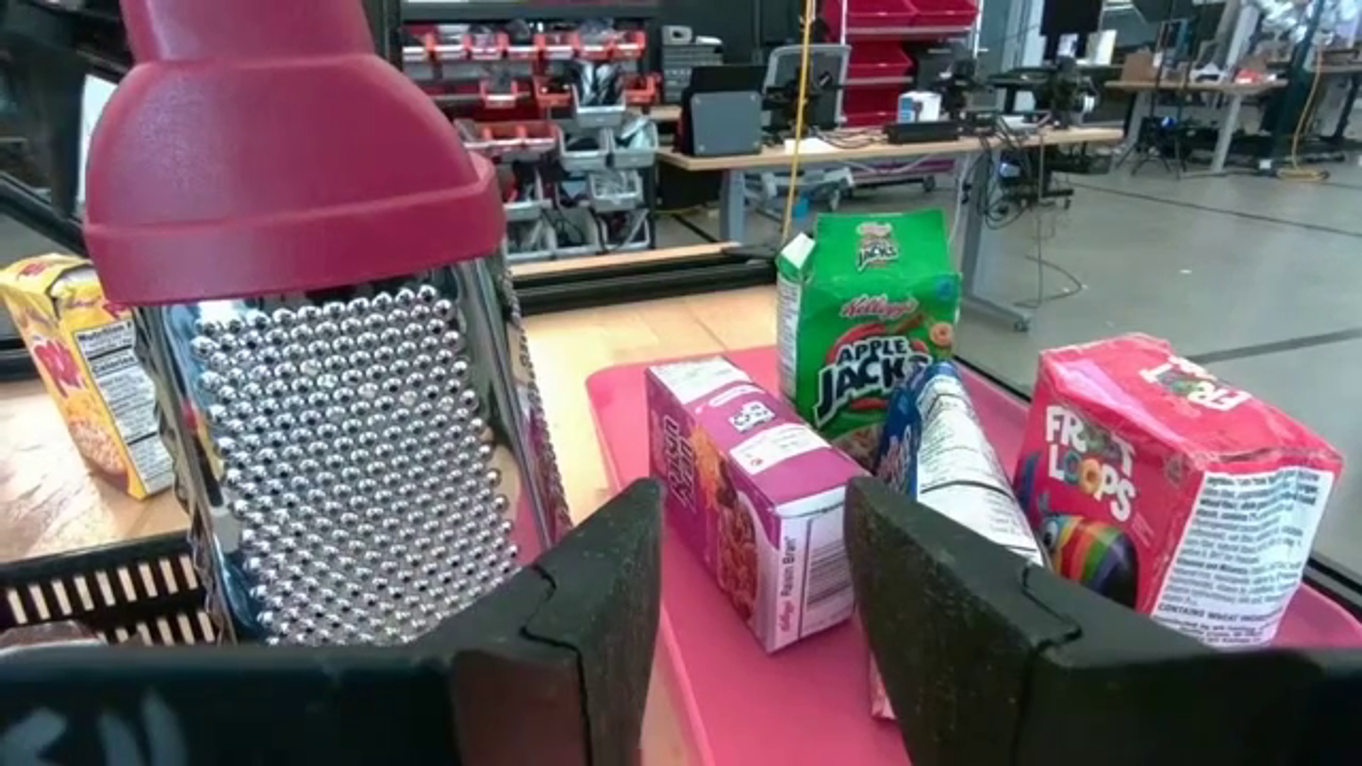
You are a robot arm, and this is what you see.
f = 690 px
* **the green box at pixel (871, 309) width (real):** 84 mm.
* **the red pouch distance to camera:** 171 mm.
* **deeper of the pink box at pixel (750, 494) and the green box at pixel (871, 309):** The green box.
